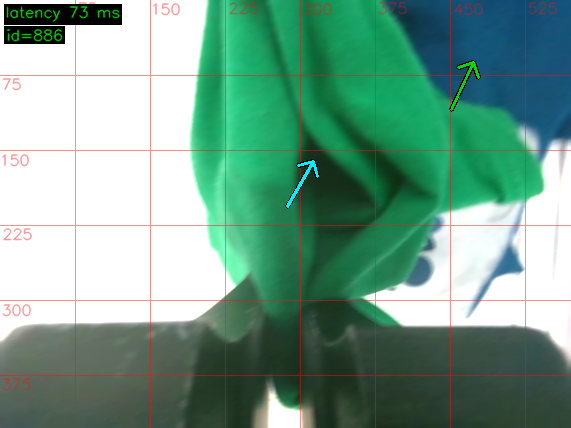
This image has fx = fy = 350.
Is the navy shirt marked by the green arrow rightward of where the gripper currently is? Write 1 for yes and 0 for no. 1
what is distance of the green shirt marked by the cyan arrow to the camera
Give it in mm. 110 millimetres.
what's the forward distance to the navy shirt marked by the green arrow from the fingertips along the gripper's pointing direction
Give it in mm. 156 millimetres.
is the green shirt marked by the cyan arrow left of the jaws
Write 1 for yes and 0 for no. 0
